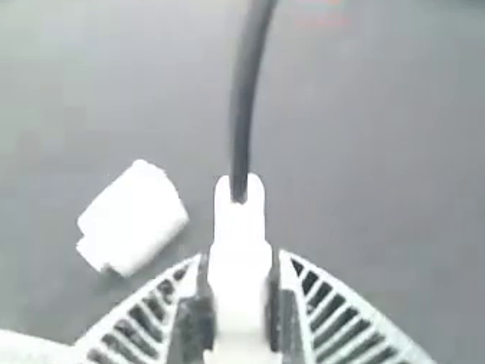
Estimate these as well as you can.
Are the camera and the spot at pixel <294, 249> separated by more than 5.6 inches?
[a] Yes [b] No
[a]

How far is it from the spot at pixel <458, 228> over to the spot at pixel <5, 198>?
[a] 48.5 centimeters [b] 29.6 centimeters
[b]

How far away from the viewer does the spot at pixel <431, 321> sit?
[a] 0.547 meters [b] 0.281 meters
[b]

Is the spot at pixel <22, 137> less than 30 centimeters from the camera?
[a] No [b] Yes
[a]

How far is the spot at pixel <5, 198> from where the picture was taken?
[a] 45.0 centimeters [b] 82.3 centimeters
[a]

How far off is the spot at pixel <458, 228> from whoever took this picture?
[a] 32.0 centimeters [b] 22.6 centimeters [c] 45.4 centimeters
[a]

